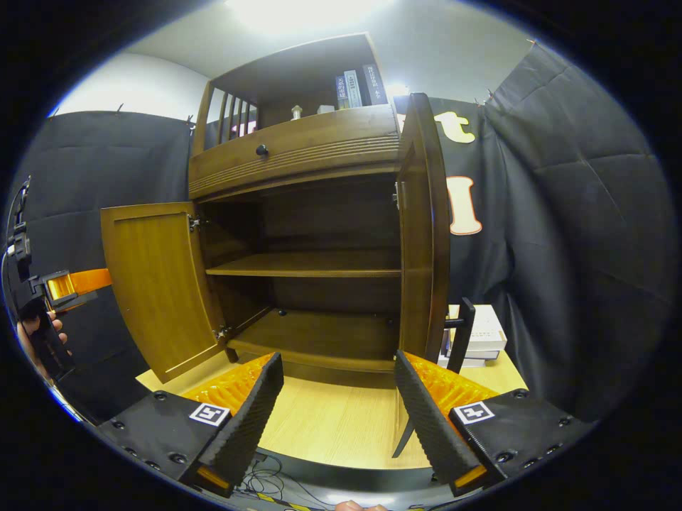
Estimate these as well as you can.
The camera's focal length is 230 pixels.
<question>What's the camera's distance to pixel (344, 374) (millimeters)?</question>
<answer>604mm</answer>
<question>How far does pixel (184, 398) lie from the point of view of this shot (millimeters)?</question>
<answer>64mm</answer>
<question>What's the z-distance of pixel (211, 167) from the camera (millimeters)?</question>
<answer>470mm</answer>
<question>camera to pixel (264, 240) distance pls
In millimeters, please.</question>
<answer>852mm</answer>
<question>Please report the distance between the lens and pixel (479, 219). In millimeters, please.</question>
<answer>893mm</answer>
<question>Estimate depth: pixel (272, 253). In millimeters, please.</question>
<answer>767mm</answer>
